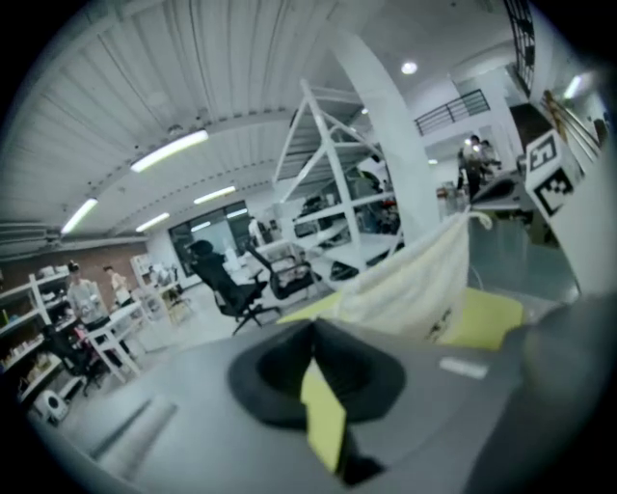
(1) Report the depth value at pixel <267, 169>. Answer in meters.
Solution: 3.745 m
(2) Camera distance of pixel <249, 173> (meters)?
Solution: 3.578 m
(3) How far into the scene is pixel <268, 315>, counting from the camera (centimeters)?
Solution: 174.6 cm
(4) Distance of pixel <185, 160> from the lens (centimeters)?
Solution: 204.5 cm
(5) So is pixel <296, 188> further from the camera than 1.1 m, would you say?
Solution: yes
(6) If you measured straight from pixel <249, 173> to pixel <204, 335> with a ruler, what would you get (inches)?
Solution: 152.4 in
